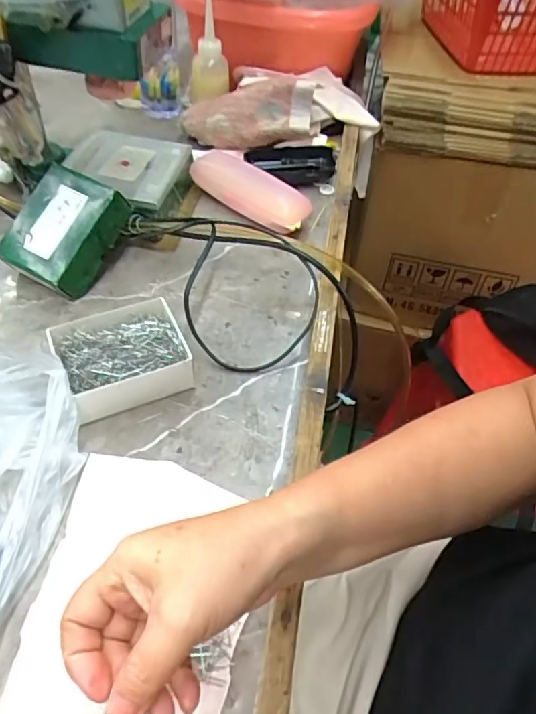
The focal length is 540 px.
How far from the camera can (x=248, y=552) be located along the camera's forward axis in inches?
9.95

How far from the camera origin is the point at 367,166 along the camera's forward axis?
75.0 cm

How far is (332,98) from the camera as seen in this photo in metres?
0.687

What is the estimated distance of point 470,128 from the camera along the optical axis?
0.677 meters

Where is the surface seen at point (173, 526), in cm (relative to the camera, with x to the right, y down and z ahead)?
(-4.6, 8.4, 26.6)

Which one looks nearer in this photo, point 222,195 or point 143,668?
point 143,668

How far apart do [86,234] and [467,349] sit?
521mm

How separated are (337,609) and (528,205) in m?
0.602

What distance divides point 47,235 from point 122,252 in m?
0.086

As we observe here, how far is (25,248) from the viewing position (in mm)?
498

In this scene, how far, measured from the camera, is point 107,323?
0.454 m

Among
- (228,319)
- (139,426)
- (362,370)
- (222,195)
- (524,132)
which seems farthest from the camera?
(362,370)

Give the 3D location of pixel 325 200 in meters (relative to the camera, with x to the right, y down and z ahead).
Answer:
(0.067, -0.183, 0.633)

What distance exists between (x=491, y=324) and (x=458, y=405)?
426 mm

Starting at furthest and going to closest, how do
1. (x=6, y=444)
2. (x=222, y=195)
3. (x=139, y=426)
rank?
(x=222, y=195)
(x=139, y=426)
(x=6, y=444)

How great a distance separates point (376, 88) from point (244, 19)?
0.713 ft

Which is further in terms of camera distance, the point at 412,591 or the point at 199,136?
the point at 199,136

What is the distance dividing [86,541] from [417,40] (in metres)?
0.786

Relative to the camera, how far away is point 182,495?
394 mm

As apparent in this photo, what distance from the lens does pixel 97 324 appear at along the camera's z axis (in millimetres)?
448

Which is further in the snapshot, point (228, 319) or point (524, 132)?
point (524, 132)

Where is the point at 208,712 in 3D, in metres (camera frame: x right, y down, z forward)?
(-0.034, 0.205, 0.311)

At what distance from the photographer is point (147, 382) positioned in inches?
16.78
